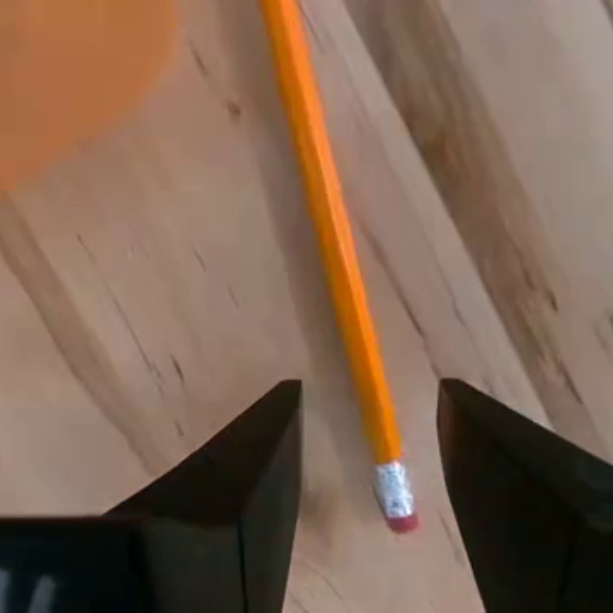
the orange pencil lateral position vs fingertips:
Left 1 cm.
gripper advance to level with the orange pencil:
2 cm.
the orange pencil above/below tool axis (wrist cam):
Up 3 cm.
